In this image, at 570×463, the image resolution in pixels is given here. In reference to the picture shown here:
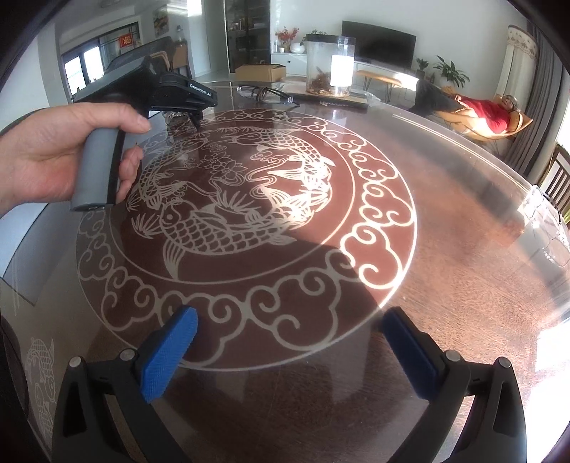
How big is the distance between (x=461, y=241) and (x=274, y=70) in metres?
2.930

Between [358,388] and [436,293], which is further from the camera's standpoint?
[436,293]

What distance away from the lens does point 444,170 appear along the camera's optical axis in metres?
0.203

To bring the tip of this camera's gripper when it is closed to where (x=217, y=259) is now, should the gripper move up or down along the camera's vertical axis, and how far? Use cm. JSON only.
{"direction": "up", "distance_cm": 2.6}

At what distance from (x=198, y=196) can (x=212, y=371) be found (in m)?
0.133

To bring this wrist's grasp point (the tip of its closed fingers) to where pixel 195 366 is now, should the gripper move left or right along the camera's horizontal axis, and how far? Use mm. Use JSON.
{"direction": "left", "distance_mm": 49}

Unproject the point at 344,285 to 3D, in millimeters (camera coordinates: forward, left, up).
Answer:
(122, -32, -24)

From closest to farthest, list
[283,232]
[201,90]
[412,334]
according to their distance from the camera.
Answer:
[412,334]
[283,232]
[201,90]

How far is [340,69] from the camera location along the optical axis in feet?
0.879

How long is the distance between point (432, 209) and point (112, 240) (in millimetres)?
278

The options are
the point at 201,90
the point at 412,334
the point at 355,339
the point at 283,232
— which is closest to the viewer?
the point at 412,334

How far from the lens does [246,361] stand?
0.318 ft

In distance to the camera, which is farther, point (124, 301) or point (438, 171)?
point (438, 171)

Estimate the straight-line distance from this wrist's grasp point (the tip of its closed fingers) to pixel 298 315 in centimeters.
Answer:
1.8

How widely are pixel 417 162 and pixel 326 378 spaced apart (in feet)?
0.767

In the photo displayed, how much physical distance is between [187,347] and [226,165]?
16.2 centimetres

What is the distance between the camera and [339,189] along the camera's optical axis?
171 mm

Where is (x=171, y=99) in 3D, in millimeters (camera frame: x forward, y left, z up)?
(152, 111, 137)

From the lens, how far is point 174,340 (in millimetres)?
80

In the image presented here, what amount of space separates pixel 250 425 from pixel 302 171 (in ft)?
0.620

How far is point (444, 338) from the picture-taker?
0.098 meters

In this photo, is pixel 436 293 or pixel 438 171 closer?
pixel 436 293

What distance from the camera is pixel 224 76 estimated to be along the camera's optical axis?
2.683 metres

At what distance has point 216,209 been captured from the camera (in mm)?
158

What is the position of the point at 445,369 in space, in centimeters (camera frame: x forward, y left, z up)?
(5.3, -5.6, -4.5)

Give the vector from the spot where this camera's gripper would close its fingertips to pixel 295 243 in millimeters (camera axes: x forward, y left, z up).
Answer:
(10, -3, 37)

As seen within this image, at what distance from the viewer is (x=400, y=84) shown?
1.669m
